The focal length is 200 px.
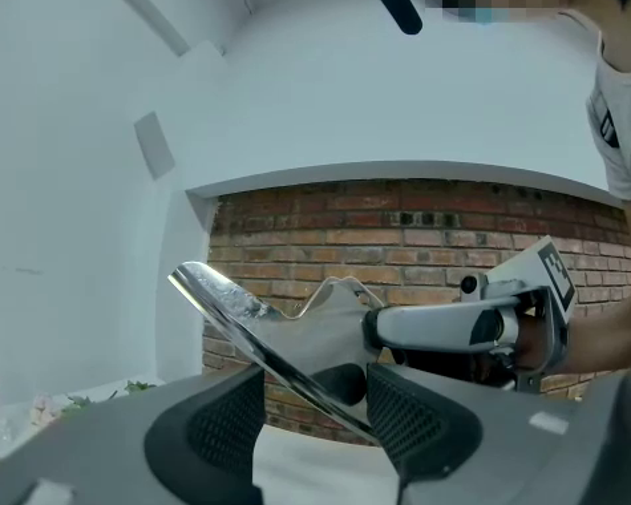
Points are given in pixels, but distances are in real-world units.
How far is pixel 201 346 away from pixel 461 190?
107.7cm

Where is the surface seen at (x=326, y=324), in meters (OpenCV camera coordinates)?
(0.006, 0.038, 0.101)

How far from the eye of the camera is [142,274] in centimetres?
55.5

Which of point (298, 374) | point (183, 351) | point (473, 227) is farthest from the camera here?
point (183, 351)

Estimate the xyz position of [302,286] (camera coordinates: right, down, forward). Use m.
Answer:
(-0.042, 0.106, 0.619)

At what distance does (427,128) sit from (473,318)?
22.31 inches

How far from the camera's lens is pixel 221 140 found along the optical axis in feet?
2.110

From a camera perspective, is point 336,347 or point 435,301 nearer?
point 336,347

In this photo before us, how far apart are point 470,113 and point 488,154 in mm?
151

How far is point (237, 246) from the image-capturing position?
28.01 inches

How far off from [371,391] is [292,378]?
0.129 ft

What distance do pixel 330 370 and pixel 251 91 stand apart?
94.5 cm

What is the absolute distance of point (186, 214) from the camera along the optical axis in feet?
2.163

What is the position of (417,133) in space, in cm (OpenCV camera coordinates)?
(27.1, -32.3, 46.7)

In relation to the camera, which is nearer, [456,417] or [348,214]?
[456,417]

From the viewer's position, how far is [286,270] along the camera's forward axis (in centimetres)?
64.3

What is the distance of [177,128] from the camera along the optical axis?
22.97 inches

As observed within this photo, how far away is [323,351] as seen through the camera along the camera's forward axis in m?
0.095

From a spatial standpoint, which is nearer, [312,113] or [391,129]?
[391,129]

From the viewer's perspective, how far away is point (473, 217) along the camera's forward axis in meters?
0.523

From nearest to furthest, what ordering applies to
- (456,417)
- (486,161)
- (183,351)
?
1. (456,417)
2. (486,161)
3. (183,351)

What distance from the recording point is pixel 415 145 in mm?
463

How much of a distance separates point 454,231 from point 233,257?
29.39 inches
